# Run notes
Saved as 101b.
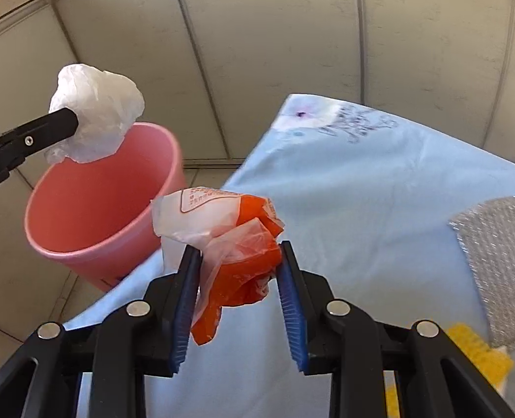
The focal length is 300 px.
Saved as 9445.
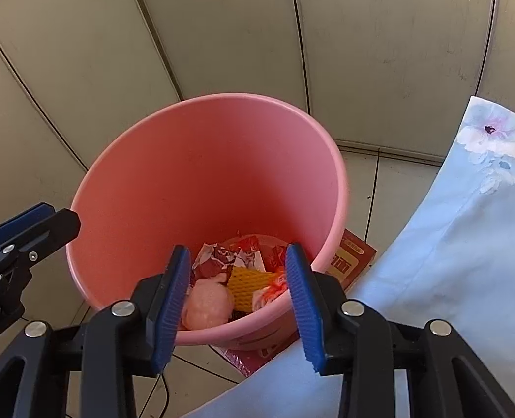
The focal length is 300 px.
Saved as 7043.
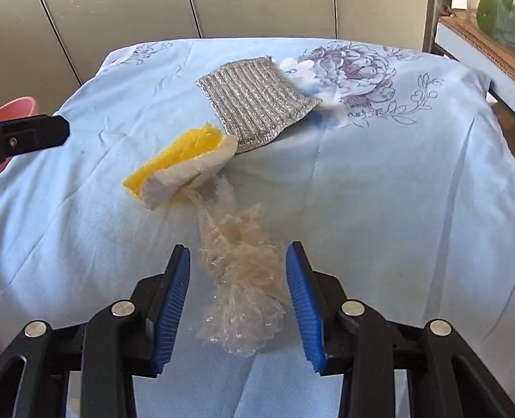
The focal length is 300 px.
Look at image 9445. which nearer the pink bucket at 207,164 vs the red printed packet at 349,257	the pink bucket
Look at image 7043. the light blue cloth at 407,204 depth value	19.5 centimetres
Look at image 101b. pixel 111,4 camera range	56.0 centimetres
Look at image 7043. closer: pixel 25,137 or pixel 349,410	pixel 349,410
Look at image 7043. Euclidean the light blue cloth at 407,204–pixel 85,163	29.0 centimetres
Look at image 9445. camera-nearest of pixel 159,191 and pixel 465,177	pixel 465,177
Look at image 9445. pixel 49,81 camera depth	42.9 centimetres
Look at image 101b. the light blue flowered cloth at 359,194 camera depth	26.0 centimetres
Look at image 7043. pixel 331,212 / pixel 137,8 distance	75.5 centimetres
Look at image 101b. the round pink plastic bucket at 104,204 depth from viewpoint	44.6 centimetres
